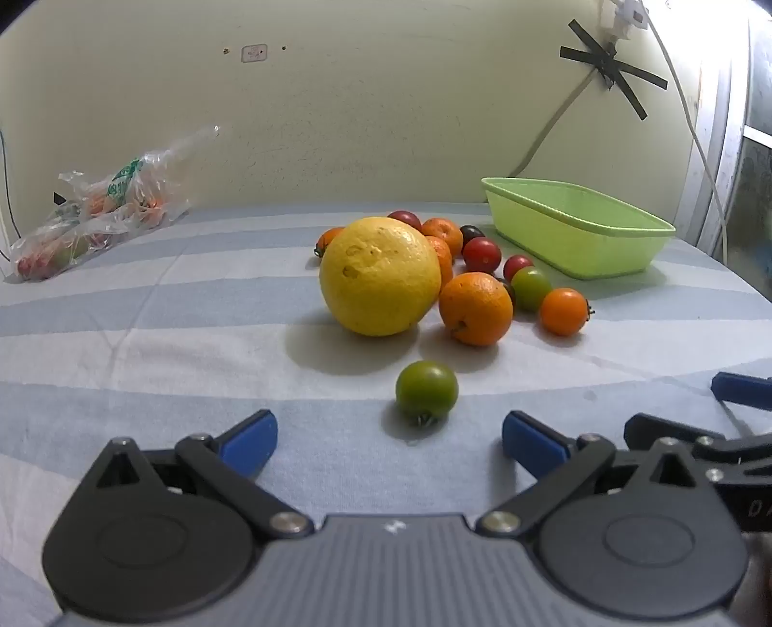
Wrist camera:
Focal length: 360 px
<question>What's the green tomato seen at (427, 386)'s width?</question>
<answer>2.6 cm</answer>
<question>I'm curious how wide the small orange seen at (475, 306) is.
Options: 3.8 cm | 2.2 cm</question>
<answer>3.8 cm</answer>
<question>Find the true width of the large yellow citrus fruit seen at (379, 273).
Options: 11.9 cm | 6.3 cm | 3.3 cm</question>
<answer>6.3 cm</answer>
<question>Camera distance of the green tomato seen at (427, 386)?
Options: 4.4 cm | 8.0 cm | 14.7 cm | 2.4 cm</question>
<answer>14.7 cm</answer>
